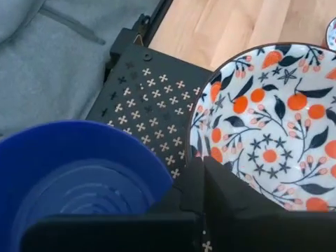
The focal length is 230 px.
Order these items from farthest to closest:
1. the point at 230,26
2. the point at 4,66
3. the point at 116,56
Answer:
the point at 4,66
the point at 230,26
the point at 116,56

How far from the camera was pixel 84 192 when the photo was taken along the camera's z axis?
0.519 feet

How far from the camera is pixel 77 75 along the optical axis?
0.49m

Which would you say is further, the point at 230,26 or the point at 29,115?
the point at 29,115

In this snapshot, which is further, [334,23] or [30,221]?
[334,23]

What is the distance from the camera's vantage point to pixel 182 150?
0.590 ft

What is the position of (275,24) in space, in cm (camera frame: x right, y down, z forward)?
(18.9, -17.9, 38.6)

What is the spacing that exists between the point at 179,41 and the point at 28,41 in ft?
1.01

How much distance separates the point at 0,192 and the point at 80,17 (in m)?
0.47

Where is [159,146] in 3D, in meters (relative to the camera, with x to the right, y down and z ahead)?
(-0.006, 0.016, 0.180)

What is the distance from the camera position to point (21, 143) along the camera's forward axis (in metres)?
0.13

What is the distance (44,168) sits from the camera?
0.15 meters

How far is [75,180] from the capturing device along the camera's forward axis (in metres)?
0.16

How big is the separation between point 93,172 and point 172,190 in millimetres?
105

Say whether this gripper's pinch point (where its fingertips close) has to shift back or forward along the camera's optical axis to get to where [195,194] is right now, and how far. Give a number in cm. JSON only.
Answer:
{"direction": "back", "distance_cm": 4.1}

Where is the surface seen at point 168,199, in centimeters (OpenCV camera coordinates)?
(0.0, 2.1, 6.5)

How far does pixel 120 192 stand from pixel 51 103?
14.67 inches

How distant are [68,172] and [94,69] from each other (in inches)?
15.20

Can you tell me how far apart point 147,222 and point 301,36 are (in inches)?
17.75

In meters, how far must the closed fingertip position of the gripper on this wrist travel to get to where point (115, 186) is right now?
0.08

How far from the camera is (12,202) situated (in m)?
0.14

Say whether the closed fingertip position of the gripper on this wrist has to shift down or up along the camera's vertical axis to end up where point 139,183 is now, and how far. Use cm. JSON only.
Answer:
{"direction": "down", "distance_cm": 2.0}

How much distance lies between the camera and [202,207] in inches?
2.39

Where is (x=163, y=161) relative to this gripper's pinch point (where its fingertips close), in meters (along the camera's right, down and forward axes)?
(-0.020, 0.008, 0.069)

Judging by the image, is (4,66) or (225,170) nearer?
(225,170)

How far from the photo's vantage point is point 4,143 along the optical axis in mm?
122

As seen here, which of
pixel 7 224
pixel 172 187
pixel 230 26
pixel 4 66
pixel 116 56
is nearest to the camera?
pixel 172 187
